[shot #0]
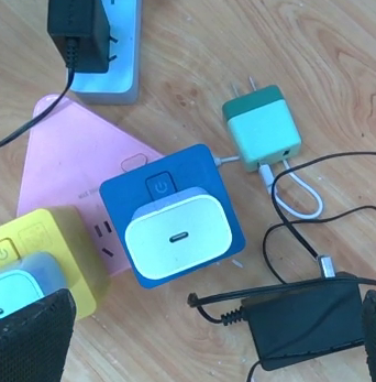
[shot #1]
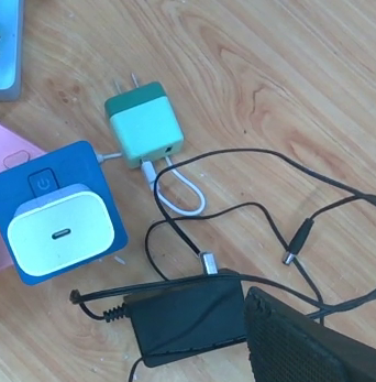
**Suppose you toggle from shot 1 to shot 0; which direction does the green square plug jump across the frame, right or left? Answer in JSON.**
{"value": "right"}

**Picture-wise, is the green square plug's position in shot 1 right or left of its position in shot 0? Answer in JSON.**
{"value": "left"}

